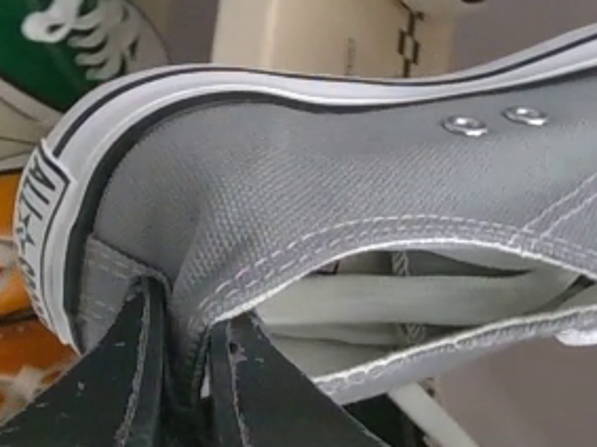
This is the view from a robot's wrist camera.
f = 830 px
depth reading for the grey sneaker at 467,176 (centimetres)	15.4
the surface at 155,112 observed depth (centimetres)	14.8
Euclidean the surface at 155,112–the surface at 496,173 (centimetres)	6.4
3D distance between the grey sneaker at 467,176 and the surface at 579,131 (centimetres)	3.5
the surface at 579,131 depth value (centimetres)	17.5
